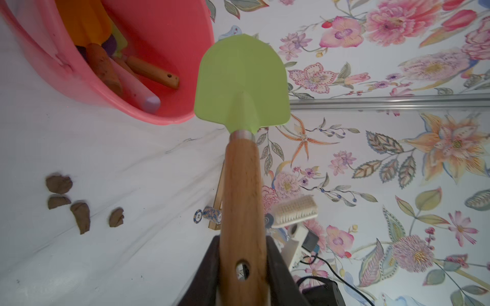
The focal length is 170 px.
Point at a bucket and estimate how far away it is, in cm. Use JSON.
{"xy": [166, 29], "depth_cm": 29.4}
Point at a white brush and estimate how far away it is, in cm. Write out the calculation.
Location: (296, 211)
Endpoints: (274, 218), (316, 204)
Apparent size = sqrt((316 - 274)**2 + (218 - 204)**2) = 44 px
True size ~ 8.0 cm
Depth = focal length * true size / apparent size = 170 * 8.0 / 44 = 30.9 cm
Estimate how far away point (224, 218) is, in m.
0.084
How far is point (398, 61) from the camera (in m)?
0.452
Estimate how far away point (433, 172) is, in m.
0.536
